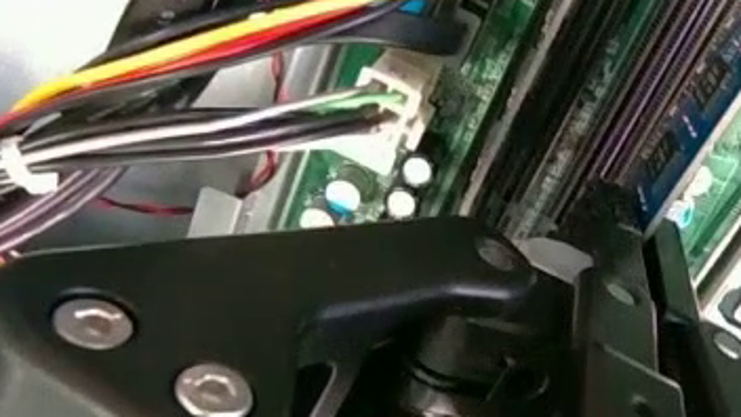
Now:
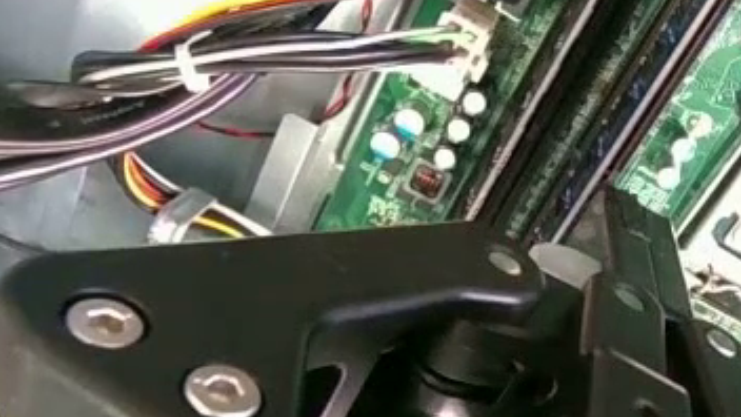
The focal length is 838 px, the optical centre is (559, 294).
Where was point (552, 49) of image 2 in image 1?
[509, 99]
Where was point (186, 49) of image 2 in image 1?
[14, 145]
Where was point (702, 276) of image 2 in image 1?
hidden
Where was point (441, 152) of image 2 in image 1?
hidden
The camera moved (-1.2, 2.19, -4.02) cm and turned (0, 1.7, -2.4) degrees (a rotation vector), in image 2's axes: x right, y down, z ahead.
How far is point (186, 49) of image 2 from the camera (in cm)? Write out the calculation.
Match in image 1: (14, 145)
Lens distortion: too large to triangulate
Depth by eye ~ 16.5 cm
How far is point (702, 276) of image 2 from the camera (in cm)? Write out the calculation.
Match in image 1: hidden, so can't triangulate
Depth by eye ~ 24.6 cm
